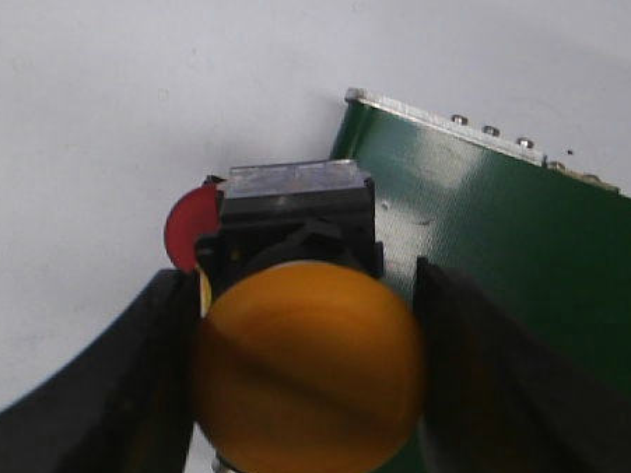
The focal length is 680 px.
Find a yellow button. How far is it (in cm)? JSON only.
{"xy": [308, 360], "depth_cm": 10.4}
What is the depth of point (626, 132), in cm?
34.8
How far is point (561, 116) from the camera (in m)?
0.35
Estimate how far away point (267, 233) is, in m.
0.14
